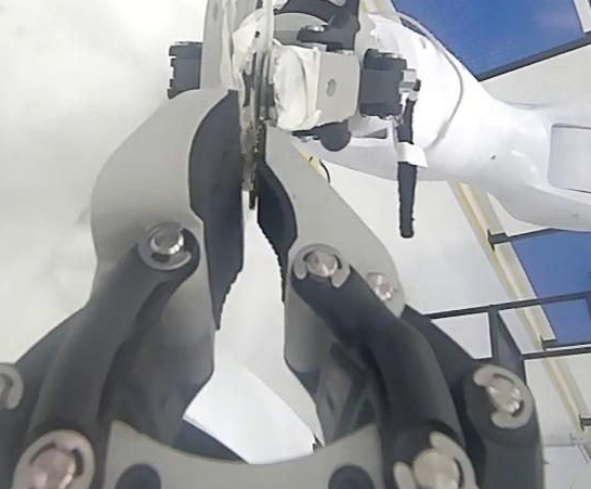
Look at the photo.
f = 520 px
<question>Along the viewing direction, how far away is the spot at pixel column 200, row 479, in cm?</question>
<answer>Approx. 6.9 cm</answer>
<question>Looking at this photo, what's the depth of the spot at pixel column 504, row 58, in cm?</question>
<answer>Approx. 308.1 cm</answer>
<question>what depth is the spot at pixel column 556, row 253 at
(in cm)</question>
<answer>Approx. 419.2 cm</answer>
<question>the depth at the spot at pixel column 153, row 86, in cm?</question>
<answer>Approx. 34.3 cm</answer>
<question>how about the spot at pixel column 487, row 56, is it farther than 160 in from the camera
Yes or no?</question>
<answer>No</answer>
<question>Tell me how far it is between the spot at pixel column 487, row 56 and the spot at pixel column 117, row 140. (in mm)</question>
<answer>Approx. 3258 mm</answer>
